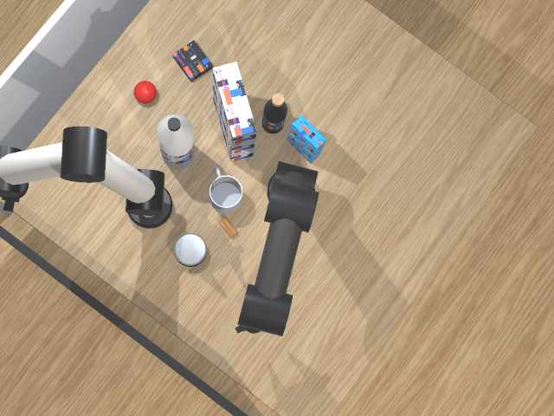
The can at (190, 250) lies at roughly 8.6 ft from the camera.
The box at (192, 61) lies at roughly 9.0 ft from the camera.
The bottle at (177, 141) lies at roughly 8.1 ft from the camera.
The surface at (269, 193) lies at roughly 8.8 ft from the camera.
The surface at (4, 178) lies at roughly 7.3 ft from the camera.
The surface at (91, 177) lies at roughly 6.9 ft from the camera.
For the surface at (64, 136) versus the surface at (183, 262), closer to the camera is the surface at (64, 136).
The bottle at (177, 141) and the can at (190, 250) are 1.1 ft apart.
